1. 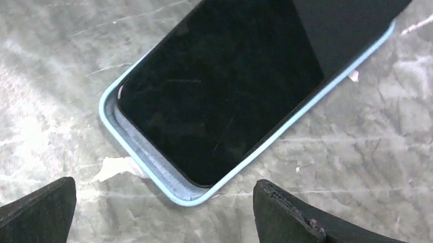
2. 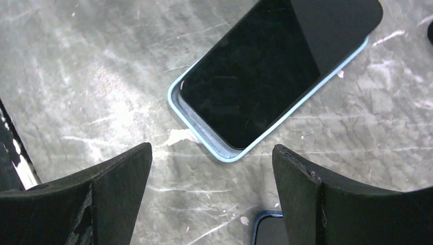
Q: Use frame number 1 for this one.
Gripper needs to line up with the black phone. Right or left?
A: Right.
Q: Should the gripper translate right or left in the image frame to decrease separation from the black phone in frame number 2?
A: Right.
